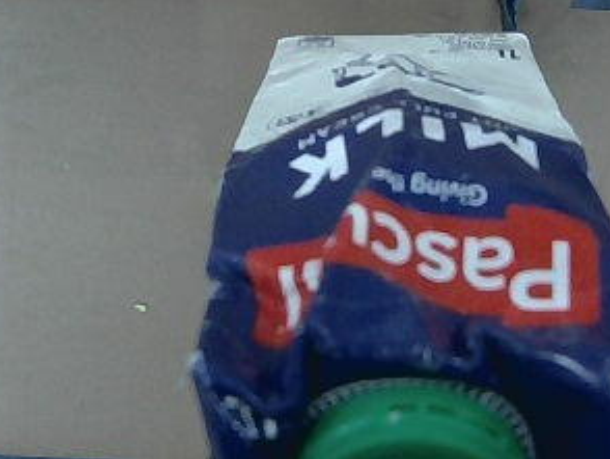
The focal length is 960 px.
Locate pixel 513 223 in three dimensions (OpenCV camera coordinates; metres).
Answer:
(0.030, -0.001, 0.138)

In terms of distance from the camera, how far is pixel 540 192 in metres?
0.144

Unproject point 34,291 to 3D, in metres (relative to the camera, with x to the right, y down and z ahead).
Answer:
(-0.124, 0.028, 0.451)

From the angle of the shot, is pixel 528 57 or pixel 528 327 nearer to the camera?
pixel 528 327

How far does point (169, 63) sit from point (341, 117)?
247 mm

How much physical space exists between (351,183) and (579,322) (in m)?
0.047

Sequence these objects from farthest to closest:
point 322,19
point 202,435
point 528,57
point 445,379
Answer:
point 202,435
point 322,19
point 528,57
point 445,379

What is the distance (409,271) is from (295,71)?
0.377ft

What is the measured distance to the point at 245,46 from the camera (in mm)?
416

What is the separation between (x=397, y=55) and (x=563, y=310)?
0.414ft

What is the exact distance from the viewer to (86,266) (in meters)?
0.447

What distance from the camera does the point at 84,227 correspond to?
1.449 feet

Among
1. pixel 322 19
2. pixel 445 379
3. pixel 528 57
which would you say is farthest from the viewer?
pixel 322 19

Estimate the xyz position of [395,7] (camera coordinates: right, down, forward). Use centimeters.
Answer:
(3.9, -9.6, 41.1)

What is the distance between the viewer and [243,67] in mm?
419

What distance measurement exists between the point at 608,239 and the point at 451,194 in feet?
0.077

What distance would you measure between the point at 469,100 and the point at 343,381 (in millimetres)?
86

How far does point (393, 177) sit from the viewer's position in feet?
0.491

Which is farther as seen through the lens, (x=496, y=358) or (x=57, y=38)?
(x=57, y=38)

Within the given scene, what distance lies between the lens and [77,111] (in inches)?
16.76

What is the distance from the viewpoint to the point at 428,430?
11.4cm

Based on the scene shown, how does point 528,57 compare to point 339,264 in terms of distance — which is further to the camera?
point 528,57

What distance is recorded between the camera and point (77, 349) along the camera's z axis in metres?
0.460
